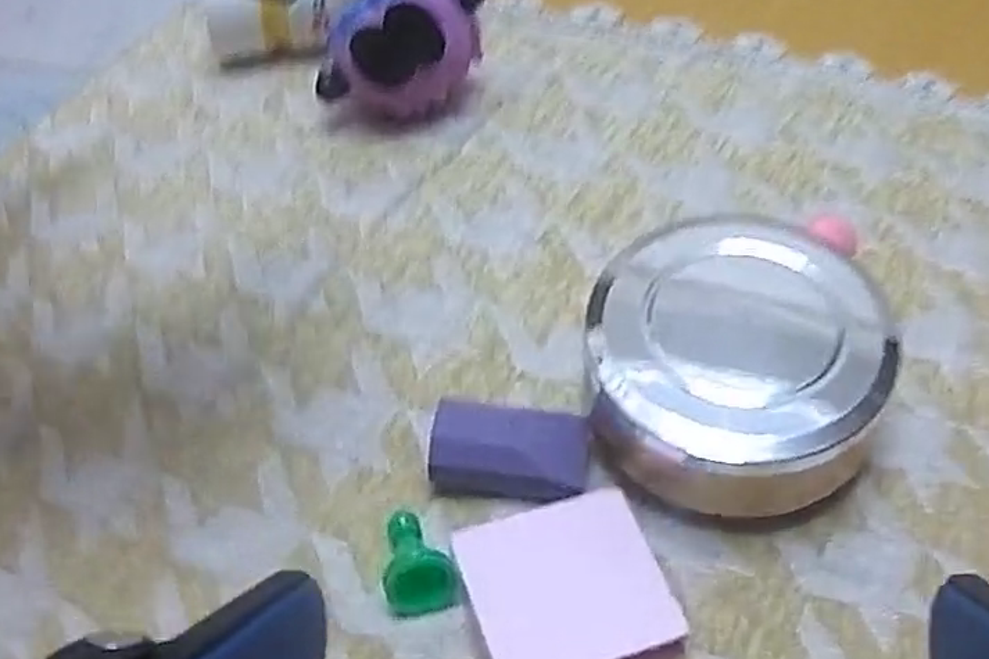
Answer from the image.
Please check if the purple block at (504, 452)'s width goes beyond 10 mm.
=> Yes
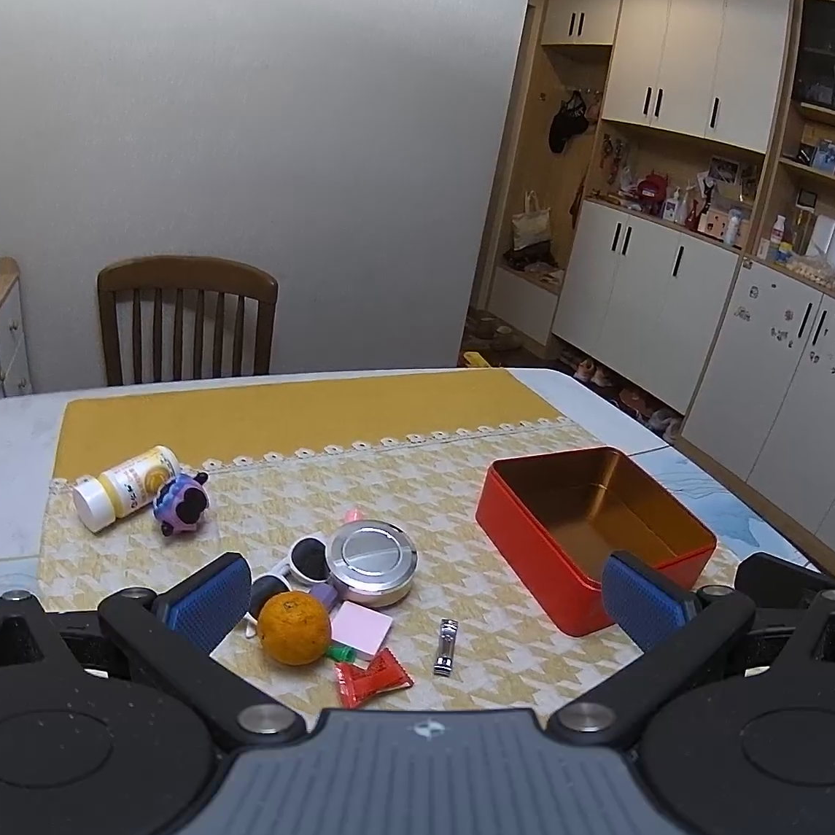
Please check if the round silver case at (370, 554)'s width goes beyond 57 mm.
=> Yes
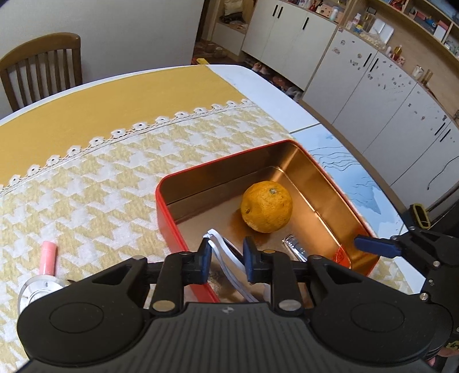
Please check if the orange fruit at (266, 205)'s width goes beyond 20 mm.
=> Yes
